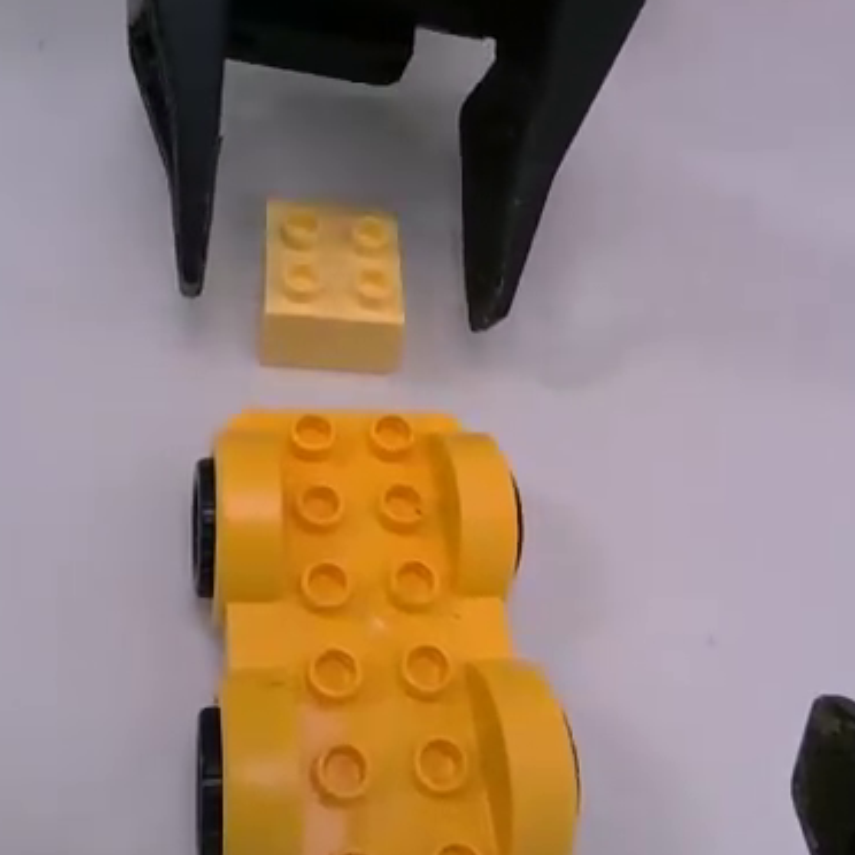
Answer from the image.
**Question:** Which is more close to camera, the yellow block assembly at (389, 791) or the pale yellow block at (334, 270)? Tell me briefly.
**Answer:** Should be the yellow block assembly.

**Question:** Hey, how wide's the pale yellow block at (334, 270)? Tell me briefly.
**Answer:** Around 0.031 m, I'd say.

